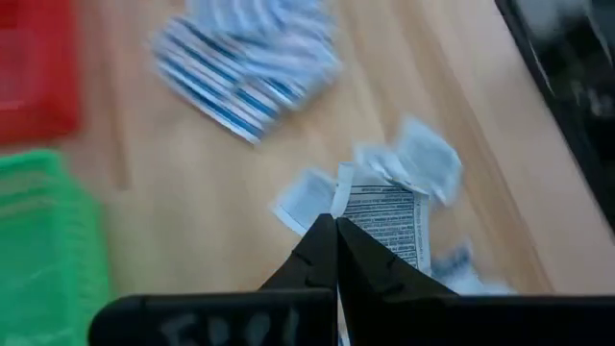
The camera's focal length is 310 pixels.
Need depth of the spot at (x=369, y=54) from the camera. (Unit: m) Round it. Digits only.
0.24
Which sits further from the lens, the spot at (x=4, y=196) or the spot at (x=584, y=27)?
spot at (x=584, y=27)
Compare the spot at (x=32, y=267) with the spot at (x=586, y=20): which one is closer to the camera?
spot at (x=32, y=267)
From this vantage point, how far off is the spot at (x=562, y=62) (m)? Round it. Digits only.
0.23
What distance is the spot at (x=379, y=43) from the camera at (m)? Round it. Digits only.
0.25
